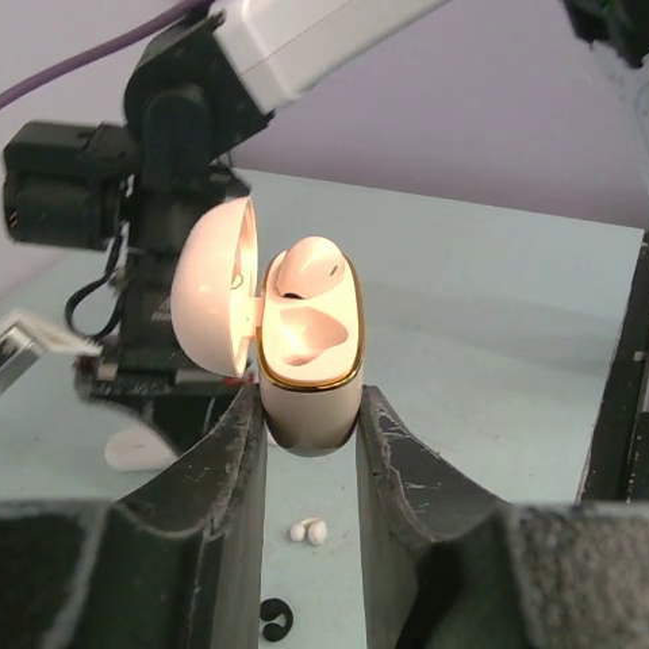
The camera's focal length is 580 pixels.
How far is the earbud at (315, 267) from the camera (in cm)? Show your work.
Physical span ≈ 1.5 cm
Endpoints: (280, 267), (345, 267)
Span in pixels = 345 - 280 = 65 px
Distance from the camera = focal length × physical span / span in pixels = 580 × 1.5 / 65 = 13.4 cm
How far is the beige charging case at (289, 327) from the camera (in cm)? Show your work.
Physical span ≈ 4.8 cm
Endpoints: (191, 233), (360, 396)
Span in pixels = √((360 - 191)² + (396 - 233)²) = 235 px
Distance from the camera = focal length × physical span / span in pixels = 580 × 4.8 / 235 = 11.8 cm
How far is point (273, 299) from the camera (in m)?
0.129
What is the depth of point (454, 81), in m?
0.784
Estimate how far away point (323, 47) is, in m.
0.288
